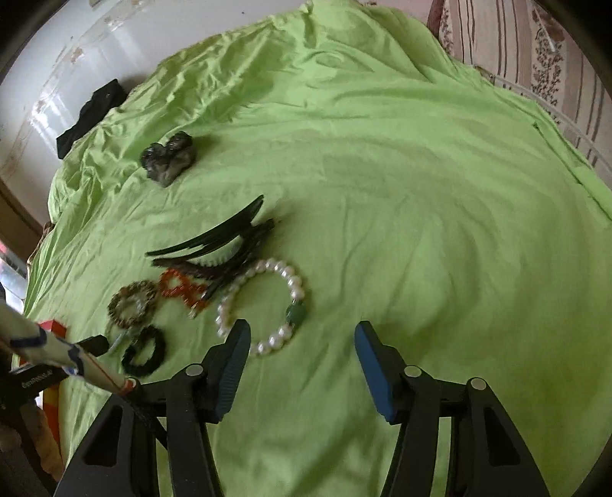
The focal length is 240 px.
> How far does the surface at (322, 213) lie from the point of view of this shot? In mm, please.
~181 mm
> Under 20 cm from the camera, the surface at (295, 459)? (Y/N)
Y
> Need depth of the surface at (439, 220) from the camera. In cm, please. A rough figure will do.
~14 cm
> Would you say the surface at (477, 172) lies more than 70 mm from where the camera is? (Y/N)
Y
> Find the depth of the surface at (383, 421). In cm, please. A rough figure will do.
~10 cm
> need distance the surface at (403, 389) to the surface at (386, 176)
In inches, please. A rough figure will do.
~7 in
